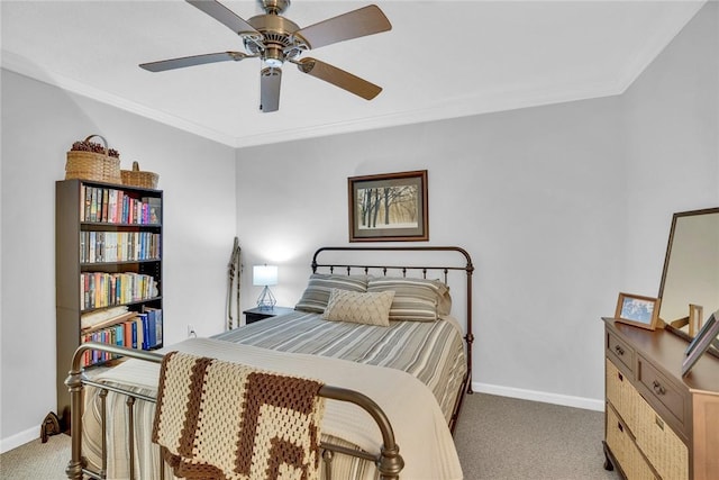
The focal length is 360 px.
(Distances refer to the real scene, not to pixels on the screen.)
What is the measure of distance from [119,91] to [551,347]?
4.11 meters

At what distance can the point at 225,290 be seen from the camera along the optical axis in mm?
4203

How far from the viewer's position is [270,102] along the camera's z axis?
1.98 meters

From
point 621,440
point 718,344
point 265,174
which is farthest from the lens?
point 265,174

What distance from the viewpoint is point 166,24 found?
203 centimetres

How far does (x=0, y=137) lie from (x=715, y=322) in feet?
12.6

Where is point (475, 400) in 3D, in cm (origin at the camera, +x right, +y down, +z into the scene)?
(98, 136, 304)

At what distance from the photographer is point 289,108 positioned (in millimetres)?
3322

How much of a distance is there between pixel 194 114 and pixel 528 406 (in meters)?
3.96

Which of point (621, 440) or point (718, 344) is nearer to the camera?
point (718, 344)

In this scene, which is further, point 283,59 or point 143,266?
point 143,266

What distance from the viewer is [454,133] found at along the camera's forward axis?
328cm

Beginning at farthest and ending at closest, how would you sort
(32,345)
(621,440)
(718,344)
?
1. (32,345)
2. (621,440)
3. (718,344)

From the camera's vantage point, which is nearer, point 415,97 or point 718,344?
point 718,344

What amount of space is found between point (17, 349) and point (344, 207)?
275cm

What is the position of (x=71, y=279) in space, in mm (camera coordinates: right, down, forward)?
(-2033, 277, 2539)

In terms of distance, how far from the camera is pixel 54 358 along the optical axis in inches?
103

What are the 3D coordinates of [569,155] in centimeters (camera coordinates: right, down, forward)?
(170, -68, 292)

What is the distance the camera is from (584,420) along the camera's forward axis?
269 centimetres

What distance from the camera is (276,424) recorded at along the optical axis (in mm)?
1072

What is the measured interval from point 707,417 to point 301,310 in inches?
105

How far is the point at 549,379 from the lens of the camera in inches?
118

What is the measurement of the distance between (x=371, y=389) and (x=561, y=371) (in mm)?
2237
